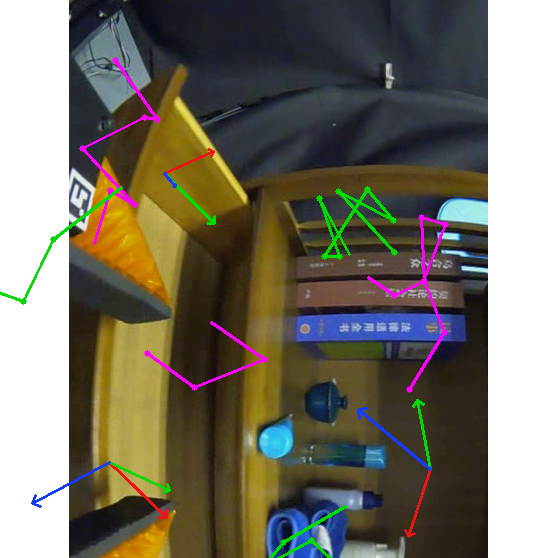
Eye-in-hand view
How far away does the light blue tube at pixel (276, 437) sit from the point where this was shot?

32.5 centimetres

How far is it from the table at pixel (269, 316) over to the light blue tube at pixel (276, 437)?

13.3 centimetres

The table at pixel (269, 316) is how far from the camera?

39.7 centimetres

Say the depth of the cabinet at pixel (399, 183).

36.5 centimetres

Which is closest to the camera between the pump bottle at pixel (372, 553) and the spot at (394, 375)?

the pump bottle at pixel (372, 553)

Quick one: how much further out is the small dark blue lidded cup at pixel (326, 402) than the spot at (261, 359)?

15.1 centimetres

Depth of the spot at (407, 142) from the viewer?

113.0 centimetres

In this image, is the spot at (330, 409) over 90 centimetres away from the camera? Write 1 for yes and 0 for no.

0

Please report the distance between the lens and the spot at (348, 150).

116.6 centimetres

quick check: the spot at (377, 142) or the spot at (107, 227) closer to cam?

the spot at (107, 227)

